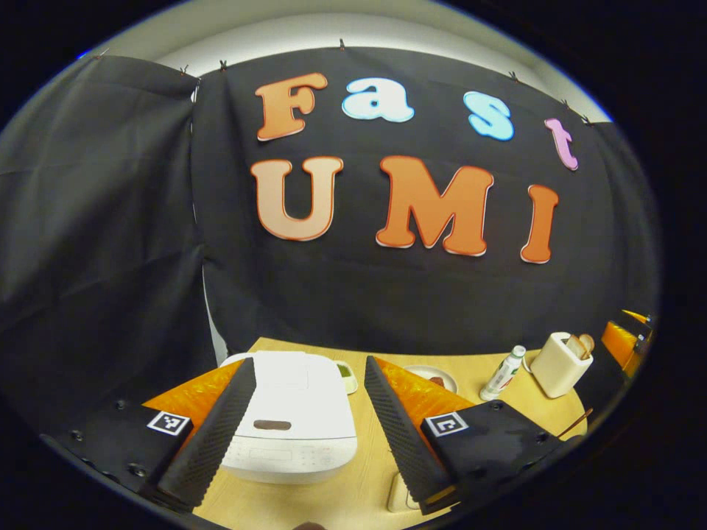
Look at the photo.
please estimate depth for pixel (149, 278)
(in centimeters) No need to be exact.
Approximately 58 centimeters.
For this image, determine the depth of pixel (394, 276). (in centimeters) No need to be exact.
Approximately 74 centimeters.
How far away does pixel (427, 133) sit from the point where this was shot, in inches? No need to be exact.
Approximately 24 inches.
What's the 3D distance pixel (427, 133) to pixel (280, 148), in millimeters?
Approximately 499 millimeters.
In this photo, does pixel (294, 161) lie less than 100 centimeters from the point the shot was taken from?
Yes.
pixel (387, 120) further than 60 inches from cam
No.
